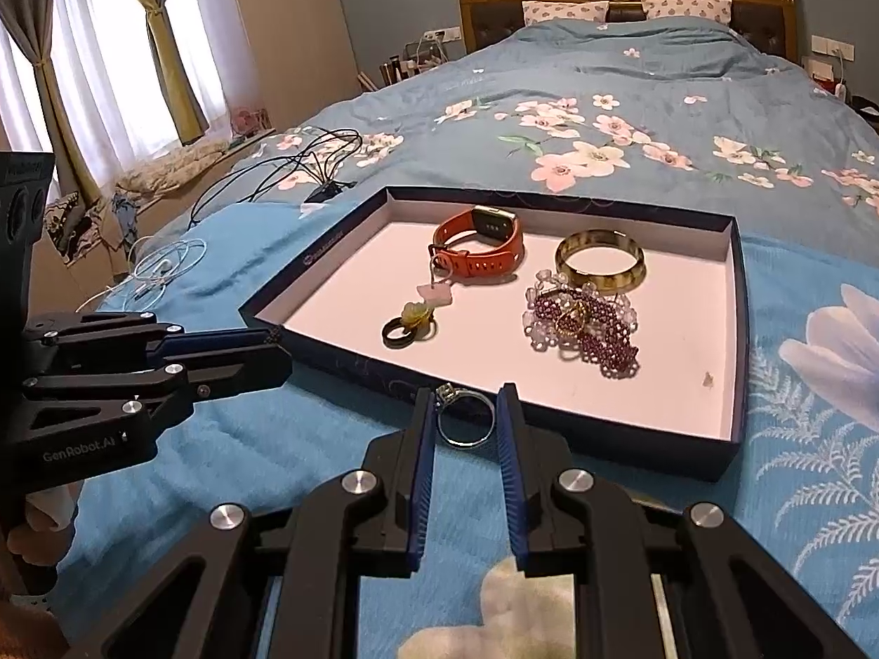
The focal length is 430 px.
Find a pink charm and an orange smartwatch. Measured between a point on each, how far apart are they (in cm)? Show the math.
Pink charm: at (439, 295), depth ~ 28.4 cm
Orange smartwatch: at (489, 223), depth ~ 32.9 cm
Gap across the image ~ 6.6 cm
Depth gap = 32.9 - 28.4 = 4.5 cm
Straight-line distance = sqrt(gap across the image**2 + depth gap**2) = sqrt(6.6**2 + 4.5**2) = 8.0 cm
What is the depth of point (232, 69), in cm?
214.9
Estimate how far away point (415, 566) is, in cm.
6.8
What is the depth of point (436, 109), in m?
1.01
